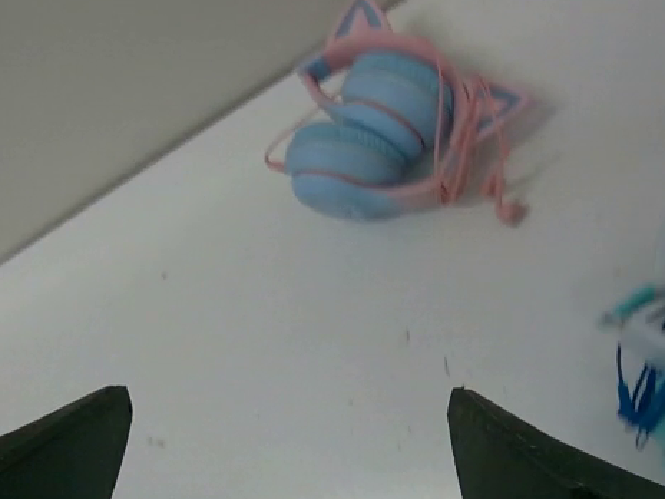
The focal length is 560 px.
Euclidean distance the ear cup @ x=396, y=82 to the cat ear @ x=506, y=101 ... 8 centimetres
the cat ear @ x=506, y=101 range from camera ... 39 centimetres
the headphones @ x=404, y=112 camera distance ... 39 centimetres
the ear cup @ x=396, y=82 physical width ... 7 centimetres
